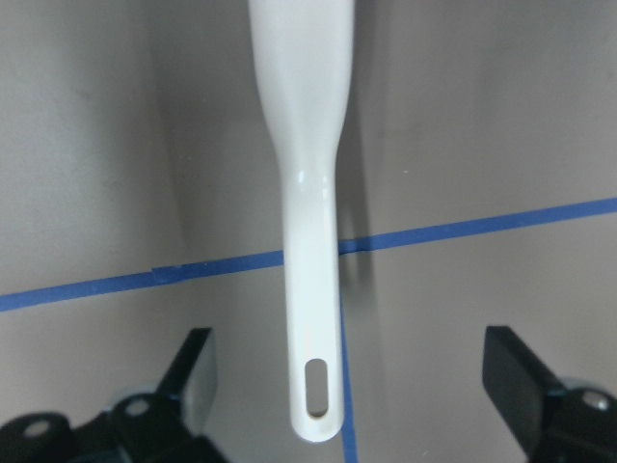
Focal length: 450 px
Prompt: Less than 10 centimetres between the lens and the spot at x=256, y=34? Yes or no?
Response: no

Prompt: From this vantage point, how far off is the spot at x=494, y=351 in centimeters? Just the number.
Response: 13.6

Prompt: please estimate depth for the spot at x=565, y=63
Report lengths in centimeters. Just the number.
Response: 23.7

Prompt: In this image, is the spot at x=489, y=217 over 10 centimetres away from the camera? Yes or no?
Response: yes

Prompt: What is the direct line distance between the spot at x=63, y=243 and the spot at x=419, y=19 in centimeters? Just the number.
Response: 21.9

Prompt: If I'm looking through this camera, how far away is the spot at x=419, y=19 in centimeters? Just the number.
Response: 21.8

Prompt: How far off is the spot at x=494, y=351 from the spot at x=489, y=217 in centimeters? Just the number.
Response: 14.8

